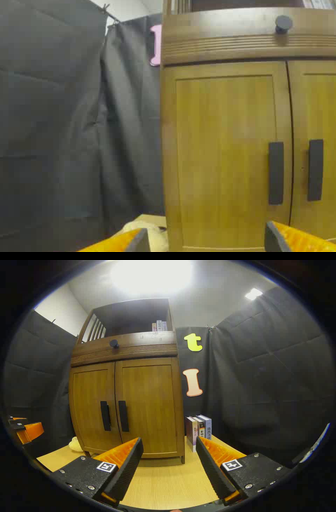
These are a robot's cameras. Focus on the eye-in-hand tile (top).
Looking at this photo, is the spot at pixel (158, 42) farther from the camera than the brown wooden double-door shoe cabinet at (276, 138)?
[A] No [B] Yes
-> B
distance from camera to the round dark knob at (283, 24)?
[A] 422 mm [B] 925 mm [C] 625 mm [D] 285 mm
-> A
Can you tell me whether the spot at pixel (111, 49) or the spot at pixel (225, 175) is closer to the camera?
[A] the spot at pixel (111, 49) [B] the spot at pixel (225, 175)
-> B
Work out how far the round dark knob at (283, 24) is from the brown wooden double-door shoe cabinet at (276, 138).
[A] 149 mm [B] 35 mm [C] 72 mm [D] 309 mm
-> D
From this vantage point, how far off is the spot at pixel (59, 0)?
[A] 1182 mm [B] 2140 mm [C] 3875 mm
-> A
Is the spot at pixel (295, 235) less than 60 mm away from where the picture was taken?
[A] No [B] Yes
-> A
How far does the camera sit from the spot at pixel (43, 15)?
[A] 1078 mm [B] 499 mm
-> A
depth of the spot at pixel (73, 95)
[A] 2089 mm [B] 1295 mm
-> B
